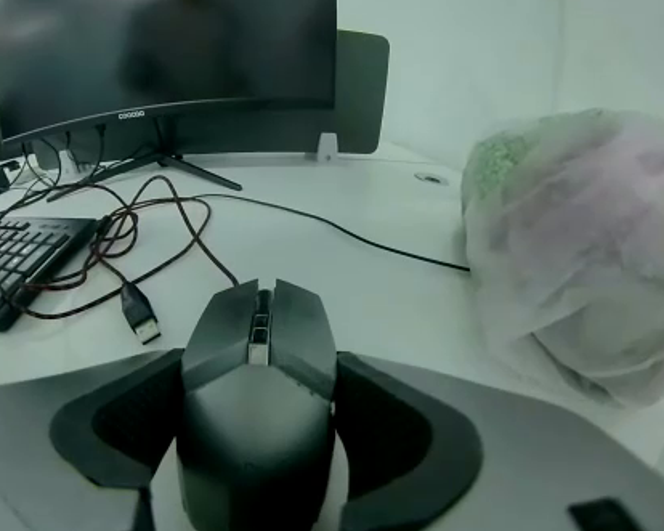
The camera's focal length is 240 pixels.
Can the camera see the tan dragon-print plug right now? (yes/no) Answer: No
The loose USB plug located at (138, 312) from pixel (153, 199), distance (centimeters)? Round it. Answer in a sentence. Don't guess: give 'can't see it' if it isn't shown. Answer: It's about 20 cm.
